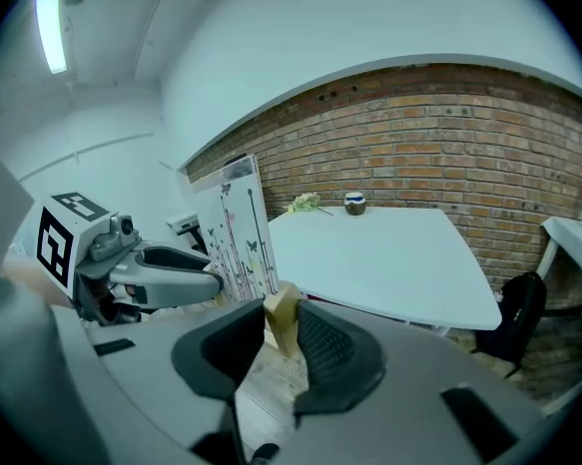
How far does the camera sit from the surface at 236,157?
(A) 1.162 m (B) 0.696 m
A

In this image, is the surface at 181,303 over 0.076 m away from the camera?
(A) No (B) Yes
B

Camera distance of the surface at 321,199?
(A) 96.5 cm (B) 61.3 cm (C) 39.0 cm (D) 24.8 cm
A

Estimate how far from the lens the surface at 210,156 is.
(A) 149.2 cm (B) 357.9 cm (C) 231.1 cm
A

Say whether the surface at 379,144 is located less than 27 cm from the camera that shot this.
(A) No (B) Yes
A

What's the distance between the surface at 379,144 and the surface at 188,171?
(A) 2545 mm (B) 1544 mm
A

